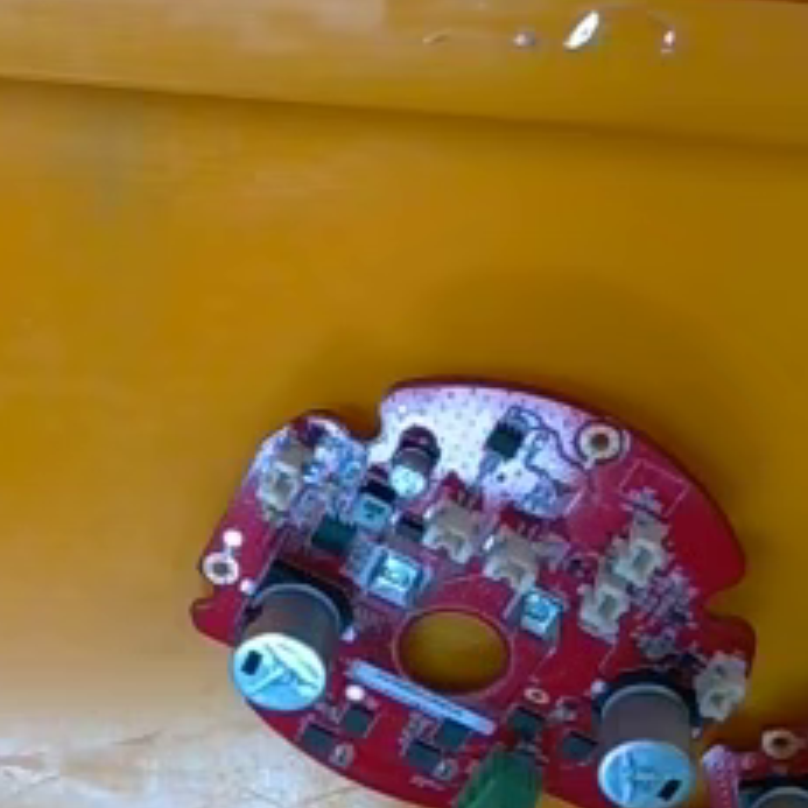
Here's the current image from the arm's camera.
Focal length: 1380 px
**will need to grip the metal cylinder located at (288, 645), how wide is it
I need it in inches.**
0.6

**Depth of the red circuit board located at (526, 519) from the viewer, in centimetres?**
22.4

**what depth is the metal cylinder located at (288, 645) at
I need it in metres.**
0.221

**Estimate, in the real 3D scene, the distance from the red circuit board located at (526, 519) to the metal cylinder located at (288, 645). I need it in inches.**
1.7

